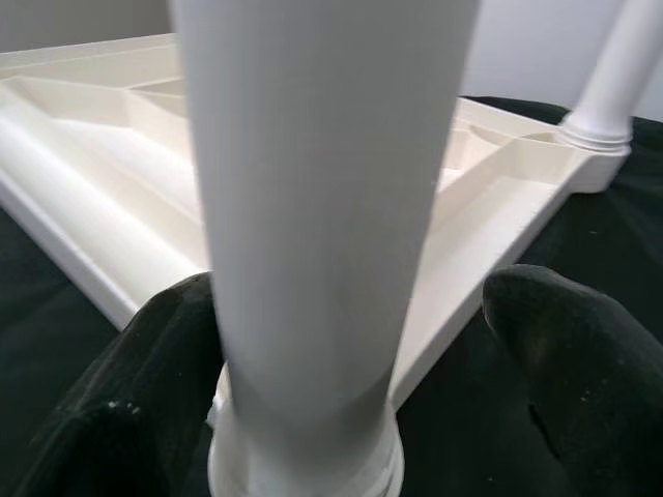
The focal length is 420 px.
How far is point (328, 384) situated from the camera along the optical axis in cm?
7.2

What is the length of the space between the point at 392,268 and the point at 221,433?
0.06 meters

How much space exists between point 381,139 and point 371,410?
0.06m

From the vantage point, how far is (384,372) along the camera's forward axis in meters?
0.08

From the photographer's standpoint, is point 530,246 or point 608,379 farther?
point 530,246

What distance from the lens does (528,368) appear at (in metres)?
0.08

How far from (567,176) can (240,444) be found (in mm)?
276

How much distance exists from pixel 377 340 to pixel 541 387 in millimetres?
31

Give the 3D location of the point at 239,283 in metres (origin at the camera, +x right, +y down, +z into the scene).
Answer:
(-0.014, 0.006, 0.064)

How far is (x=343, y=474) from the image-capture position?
0.08 meters

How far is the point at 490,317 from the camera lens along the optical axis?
3.68 inches

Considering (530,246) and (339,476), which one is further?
(530,246)

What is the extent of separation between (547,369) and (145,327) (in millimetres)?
68

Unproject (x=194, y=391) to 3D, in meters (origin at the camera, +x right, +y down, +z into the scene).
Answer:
(-0.023, 0.024, 0.069)

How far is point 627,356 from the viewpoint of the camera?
0.06m

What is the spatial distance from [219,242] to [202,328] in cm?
1.6

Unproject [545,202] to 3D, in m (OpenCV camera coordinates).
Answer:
(0.128, -0.024, 0.251)

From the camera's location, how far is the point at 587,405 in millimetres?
64

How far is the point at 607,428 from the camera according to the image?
6.1 cm

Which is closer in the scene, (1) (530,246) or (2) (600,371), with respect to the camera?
(2) (600,371)

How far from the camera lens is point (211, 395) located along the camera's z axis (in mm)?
77
